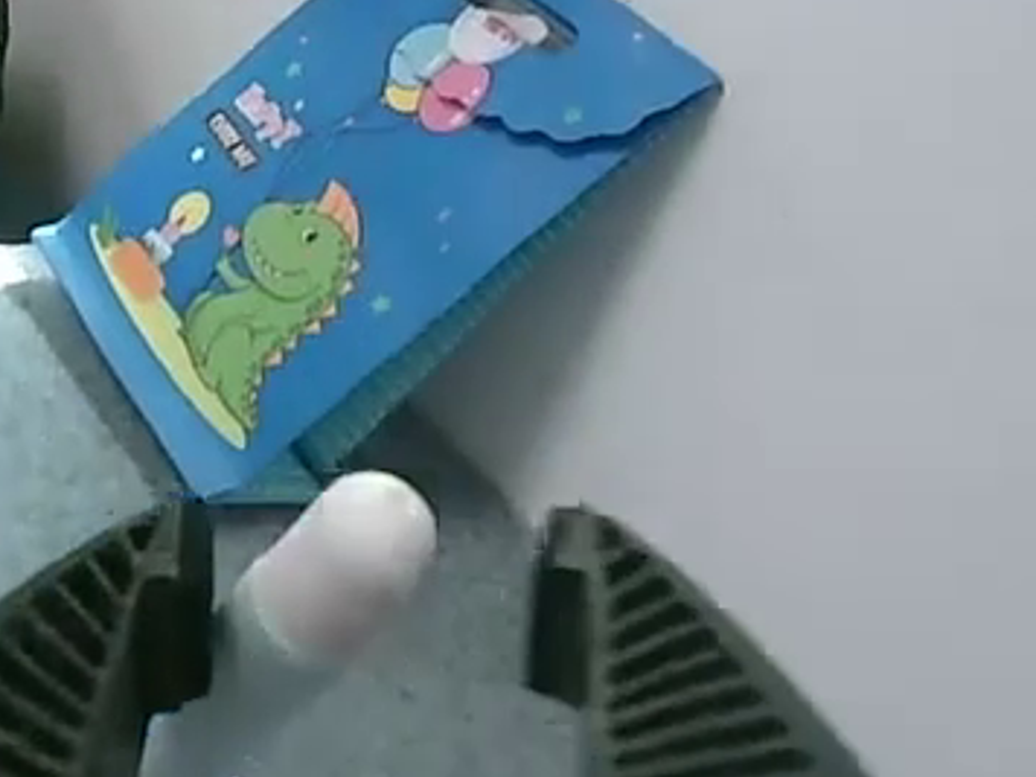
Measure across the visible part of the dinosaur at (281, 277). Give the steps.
True size ≈ 9.7 cm
Edges: (206, 383), (346, 189)
Size in pixels = √((346 − 206)² + (383 − 189)²) = 239 px
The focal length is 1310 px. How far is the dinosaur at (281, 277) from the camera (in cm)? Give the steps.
Depth = focal length × true size / size in pixels = 1310 × 9.7 / 239 = 53.2 cm
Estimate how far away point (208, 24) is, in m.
0.731
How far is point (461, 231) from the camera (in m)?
0.503
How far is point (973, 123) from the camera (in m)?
0.425
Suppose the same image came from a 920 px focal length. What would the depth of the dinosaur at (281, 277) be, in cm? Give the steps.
Depth = focal length × true size / size in pixels = 920 × 9.7 / 239 = 37.3 cm
